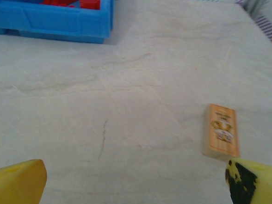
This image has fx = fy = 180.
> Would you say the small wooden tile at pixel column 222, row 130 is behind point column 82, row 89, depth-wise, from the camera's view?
No
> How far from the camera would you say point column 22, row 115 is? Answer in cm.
Approx. 18.9 centimetres
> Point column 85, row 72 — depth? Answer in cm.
Approx. 24.1 centimetres
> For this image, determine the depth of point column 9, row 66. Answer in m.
Approx. 0.233 metres
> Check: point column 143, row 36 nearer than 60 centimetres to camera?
Yes
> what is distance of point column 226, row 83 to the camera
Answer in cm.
Approx. 25.7 centimetres
